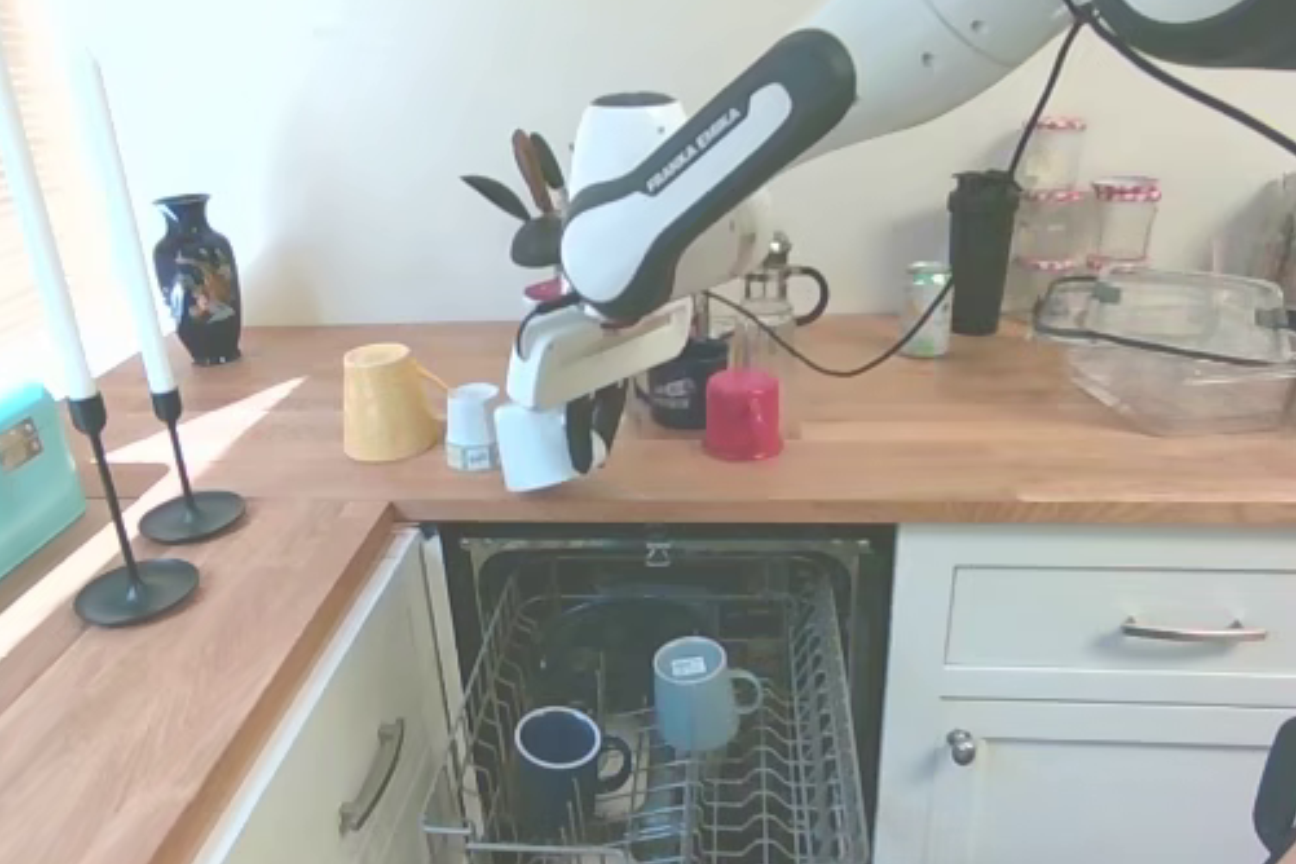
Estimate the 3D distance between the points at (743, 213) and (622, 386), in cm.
24.4
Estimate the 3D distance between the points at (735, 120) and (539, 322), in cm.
27.2
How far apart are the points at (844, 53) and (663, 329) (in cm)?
38.4
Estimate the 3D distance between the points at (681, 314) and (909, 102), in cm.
37.3
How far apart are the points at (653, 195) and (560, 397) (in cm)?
25.1
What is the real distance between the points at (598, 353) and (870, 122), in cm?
34.3
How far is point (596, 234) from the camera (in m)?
0.708
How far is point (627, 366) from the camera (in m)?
0.933
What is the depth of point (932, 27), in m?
0.568
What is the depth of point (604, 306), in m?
0.730
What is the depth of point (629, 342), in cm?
92.0
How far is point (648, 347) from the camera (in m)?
0.943
